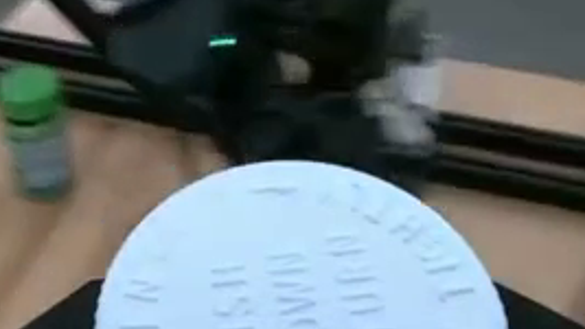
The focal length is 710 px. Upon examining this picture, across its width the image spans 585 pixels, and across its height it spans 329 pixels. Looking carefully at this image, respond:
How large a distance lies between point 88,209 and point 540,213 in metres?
0.35

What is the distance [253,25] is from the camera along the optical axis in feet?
1.27

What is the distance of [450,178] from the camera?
596 millimetres

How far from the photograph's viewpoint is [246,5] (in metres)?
0.38

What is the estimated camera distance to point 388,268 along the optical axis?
0.302ft

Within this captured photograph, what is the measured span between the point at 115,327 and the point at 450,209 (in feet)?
1.69

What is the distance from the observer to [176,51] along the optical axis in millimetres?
367

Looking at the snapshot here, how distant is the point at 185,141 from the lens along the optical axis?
0.61 meters

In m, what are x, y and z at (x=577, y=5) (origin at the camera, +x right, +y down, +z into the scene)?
(1.010, -0.568, 2.688)

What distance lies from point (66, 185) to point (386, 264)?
0.49 metres

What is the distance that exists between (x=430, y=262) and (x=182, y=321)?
0.03 metres

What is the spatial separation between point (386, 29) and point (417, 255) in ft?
1.47

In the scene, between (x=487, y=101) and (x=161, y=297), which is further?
(x=487, y=101)

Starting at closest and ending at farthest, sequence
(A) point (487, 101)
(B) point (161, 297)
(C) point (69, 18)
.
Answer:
(B) point (161, 297) → (C) point (69, 18) → (A) point (487, 101)

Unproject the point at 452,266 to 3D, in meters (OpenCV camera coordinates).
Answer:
(0.020, 0.013, 0.093)

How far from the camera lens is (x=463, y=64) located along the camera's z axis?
72.5 cm

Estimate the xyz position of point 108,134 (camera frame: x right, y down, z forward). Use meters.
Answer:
(-0.162, -0.026, 0.609)

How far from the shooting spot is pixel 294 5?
412mm

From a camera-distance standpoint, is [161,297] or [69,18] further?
[69,18]

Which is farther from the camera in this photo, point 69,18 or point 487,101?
point 487,101

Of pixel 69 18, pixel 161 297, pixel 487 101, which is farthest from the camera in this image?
pixel 487 101

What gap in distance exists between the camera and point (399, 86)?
635 mm
